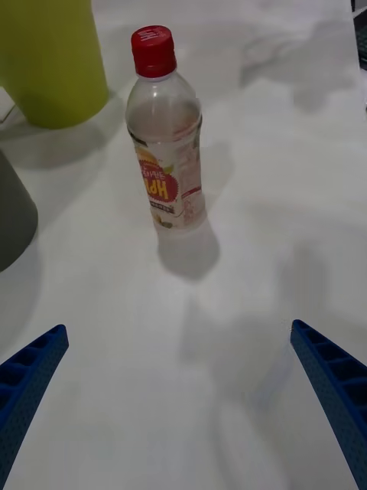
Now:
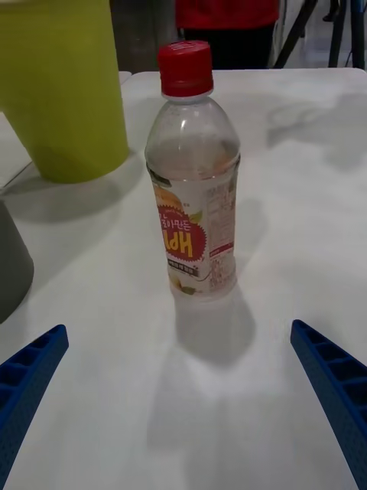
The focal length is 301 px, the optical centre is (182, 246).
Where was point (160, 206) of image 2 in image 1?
[140, 160]
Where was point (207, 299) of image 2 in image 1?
[182, 231]
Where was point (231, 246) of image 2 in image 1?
[199, 189]
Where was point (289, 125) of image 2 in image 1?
[262, 61]
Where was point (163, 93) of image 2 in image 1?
[136, 72]
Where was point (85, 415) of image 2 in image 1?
[96, 316]
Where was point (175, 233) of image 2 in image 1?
[153, 180]
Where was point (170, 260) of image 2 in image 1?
[151, 202]
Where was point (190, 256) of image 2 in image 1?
[166, 199]
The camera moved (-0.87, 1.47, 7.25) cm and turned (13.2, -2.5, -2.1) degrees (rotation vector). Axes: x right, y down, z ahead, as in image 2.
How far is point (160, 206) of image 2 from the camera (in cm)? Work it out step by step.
Match in image 1: (140, 160)
Lens distortion: small
Corrected for the turn = (140, 160) rotated by (-13.2, 2.5, 2.1) degrees = (156, 231)
Parallax in y = 231 - 206 = 25 px
Pixels from centre = 231 - 246 = -15 px
Depth = (focal length * move down - pixels from centre * move ahead) / parallax = (301 * 1.47 - (-15) * 7.25) / 25 = (442.47 - (-108.75)) / 25 = 551.22 / 25 = 22.0 cm
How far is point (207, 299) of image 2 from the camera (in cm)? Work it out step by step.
Match in image 1: (182, 231)
Lens distortion: small
Corrected for the turn = (182, 231) rotated by (-13.2, 2.5, 2.1) degrees = (195, 301)
Parallax in x = 195 - 207 = -12 px
Pixels from centre = 195 - 182 = 13 px
Depth = (focal length * move right - pixels from centre * move ahead) / parallax = (301 * (-0.87) - 13 * 7.25) / (-12) = (-261.87 - 94.25) / (-12) = -356.12 / (-12) = 29.7 cm
